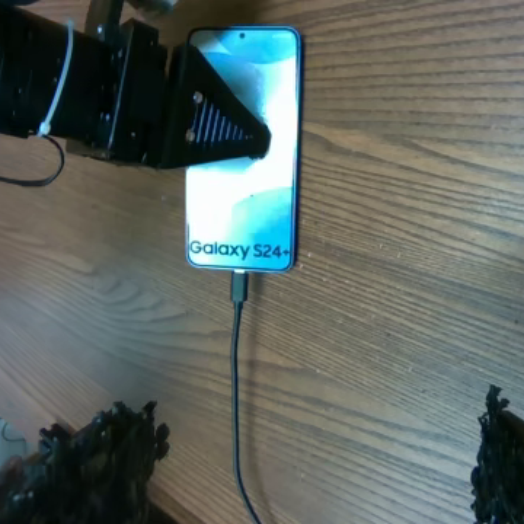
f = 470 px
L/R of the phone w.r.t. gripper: Left.
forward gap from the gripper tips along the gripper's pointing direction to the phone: 24.3 cm.
